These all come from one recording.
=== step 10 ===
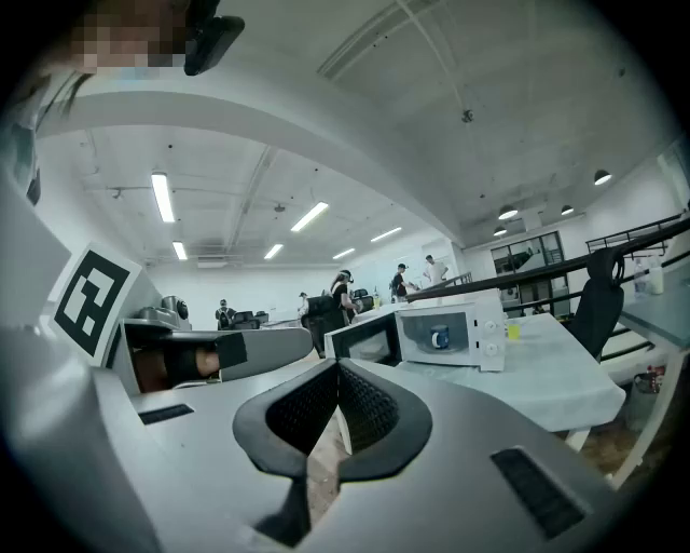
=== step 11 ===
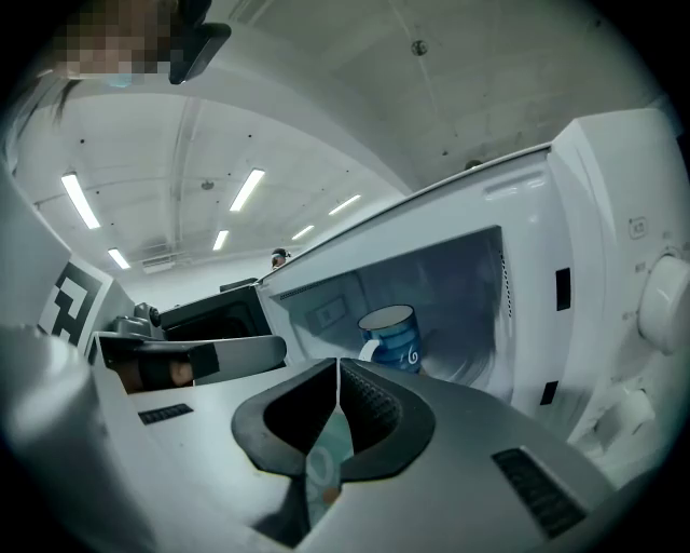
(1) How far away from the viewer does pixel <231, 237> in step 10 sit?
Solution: 3.94 m
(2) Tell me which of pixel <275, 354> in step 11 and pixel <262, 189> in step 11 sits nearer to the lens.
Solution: pixel <275, 354> in step 11
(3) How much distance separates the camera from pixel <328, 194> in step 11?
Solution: 5.07 m
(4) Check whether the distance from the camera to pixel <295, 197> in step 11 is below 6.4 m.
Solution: yep
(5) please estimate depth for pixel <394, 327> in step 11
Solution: 0.17 m
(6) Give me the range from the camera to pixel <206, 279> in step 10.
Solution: 4.33 m
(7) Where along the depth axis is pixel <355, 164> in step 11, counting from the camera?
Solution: 3.86 m
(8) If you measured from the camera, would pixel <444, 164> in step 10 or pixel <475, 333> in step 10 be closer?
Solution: pixel <475, 333> in step 10
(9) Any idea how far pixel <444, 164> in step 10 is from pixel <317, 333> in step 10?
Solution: 4.06 m
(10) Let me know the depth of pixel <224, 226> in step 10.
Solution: 3.66 m
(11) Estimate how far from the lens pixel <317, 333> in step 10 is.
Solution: 1.41 m
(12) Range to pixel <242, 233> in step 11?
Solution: 4.80 m
